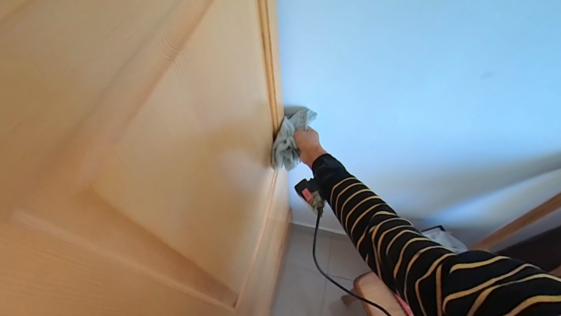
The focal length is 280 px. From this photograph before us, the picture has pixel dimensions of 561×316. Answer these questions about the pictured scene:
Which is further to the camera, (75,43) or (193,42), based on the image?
(193,42)

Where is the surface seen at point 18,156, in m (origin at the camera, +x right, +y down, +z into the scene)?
(-0.113, -0.001, 0.118)

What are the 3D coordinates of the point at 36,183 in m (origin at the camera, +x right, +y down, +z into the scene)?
(-0.112, 0.012, 0.127)

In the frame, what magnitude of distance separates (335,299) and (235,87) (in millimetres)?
1212

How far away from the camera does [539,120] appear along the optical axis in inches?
22.00

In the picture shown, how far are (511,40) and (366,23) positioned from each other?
35.2 centimetres

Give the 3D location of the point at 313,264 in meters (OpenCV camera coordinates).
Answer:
(0.156, 0.508, 1.314)

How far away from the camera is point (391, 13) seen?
0.598 m

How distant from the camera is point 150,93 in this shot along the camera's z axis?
0.198 meters

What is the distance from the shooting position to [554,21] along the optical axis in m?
0.294

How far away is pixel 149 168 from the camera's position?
0.210 m

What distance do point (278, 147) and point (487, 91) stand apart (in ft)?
1.446

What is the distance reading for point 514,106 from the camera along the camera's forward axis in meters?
0.553

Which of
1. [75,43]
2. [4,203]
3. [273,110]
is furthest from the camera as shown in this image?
[273,110]

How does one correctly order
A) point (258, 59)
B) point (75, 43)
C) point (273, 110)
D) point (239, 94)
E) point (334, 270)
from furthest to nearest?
point (334, 270), point (273, 110), point (258, 59), point (239, 94), point (75, 43)

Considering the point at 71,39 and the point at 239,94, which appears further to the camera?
the point at 239,94

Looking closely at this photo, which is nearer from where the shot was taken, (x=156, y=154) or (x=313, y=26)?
(x=156, y=154)

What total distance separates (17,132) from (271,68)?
42.5 centimetres

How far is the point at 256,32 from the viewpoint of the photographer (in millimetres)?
404

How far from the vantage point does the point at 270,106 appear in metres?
0.576

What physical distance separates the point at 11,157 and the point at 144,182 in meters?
0.093

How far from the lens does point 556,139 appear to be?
0.599 m

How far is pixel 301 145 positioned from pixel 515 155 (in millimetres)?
569
